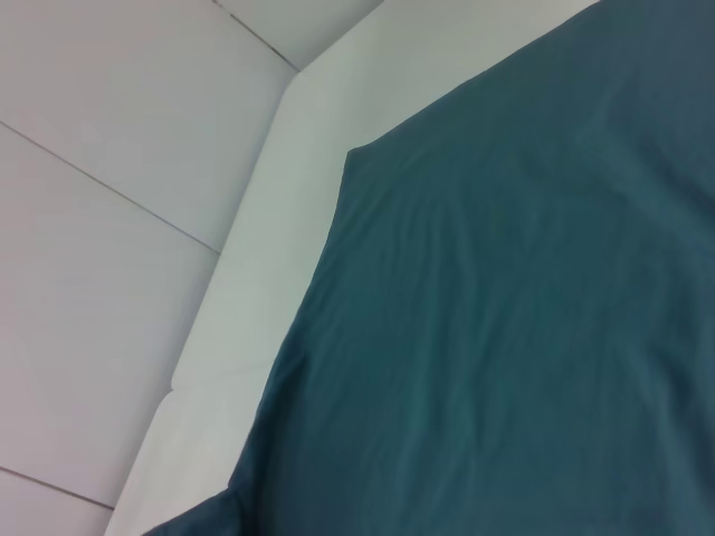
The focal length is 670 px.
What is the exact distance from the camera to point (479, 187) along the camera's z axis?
57.1cm

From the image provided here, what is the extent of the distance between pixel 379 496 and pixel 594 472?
169mm

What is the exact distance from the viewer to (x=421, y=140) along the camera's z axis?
68.9cm

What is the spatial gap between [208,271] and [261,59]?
39.1cm

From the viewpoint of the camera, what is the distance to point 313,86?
3.490ft

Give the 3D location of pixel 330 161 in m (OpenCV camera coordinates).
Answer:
(-0.044, -0.140, 0.861)

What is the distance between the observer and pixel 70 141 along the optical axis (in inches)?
36.04

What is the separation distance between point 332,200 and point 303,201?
3.23 inches

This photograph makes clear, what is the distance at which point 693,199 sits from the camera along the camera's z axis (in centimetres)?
39.7

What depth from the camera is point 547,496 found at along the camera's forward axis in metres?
0.37

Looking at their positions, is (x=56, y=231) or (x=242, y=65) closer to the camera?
(x=56, y=231)

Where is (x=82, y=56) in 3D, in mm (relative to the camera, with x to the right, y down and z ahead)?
(-392, -299, 950)

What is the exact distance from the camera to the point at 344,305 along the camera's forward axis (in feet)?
2.12

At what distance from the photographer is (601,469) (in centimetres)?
35.5

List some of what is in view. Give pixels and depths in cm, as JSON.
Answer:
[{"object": "desk", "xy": [279, 223], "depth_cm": 88.5}, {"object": "wall", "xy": [112, 112], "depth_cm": 96.1}, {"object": "shirt", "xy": [514, 323], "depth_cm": 45.7}]

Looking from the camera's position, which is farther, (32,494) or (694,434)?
(32,494)

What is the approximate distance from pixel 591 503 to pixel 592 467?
19mm
